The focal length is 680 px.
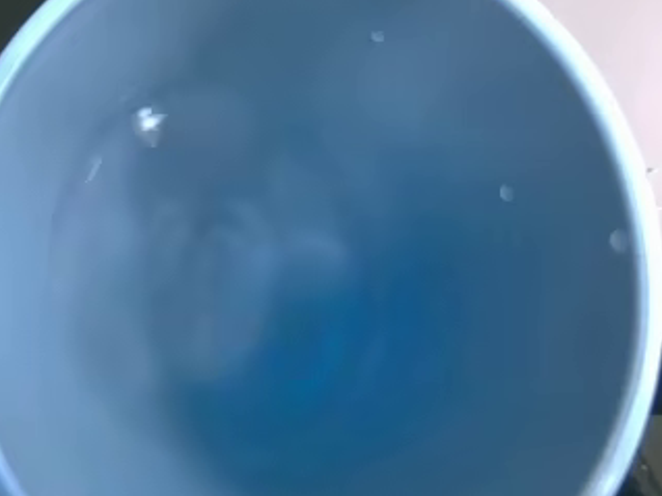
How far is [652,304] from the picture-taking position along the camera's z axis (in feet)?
0.268

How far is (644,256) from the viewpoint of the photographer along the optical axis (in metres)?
0.082

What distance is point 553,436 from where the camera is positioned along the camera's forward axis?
0.087 meters

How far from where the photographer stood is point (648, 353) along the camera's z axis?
0.081m

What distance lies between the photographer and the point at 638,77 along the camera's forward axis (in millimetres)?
421

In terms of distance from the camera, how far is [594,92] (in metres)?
0.082

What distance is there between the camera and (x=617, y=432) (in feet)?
0.262
